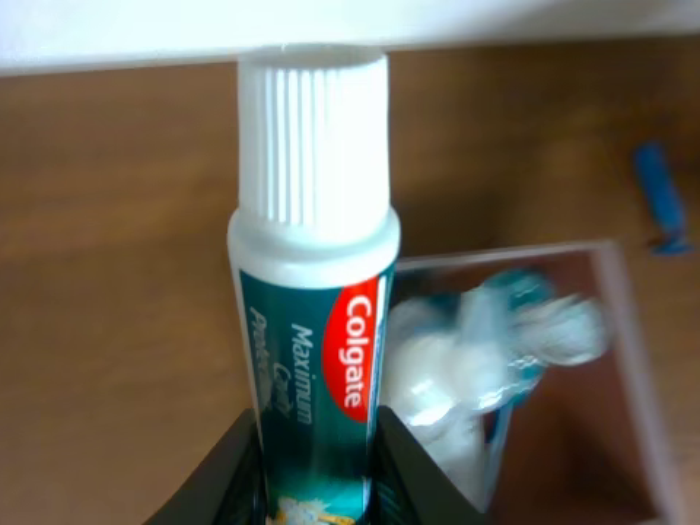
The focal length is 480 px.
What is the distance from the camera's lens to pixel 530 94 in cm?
46.4

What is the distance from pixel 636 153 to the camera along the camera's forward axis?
0.482 m

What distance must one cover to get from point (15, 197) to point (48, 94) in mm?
85

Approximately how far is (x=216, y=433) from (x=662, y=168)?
487 millimetres

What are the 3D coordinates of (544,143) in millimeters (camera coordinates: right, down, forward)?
(183, -112, 457)

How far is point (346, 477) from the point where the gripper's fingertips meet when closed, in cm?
1.7

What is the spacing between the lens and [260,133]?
5.4 cm

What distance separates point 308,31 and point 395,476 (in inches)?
16.10

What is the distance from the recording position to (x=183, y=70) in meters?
0.379

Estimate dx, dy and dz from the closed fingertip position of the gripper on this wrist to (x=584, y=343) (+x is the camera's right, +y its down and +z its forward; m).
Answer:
(0.113, 0.003, 0.126)

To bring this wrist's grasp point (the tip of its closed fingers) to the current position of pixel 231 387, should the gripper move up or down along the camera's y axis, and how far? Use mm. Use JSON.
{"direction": "down", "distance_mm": 58}

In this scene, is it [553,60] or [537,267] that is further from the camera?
[553,60]

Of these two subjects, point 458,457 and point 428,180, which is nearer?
point 458,457

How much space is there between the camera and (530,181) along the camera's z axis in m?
0.444

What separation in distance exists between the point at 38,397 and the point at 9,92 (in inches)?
8.98

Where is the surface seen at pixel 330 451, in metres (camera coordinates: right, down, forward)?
(-0.003, 0.030, 0.074)

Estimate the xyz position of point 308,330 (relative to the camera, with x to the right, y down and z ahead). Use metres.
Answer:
(-0.006, 0.009, 0.062)

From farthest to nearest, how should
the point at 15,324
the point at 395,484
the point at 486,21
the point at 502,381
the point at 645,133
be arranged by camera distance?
the point at 645,133
the point at 486,21
the point at 15,324
the point at 502,381
the point at 395,484

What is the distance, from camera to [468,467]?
13.69 inches

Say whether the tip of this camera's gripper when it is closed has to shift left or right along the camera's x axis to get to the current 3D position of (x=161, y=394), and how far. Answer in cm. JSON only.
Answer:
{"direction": "left", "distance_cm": 12.9}

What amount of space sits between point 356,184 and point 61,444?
34.7 centimetres

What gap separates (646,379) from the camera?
436 millimetres

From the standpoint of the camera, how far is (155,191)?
356mm

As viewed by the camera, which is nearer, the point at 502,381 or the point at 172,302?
the point at 502,381

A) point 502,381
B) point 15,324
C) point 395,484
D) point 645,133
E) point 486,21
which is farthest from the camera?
point 645,133

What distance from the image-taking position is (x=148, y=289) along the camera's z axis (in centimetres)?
34.2

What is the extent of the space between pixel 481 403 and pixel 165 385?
0.218 meters
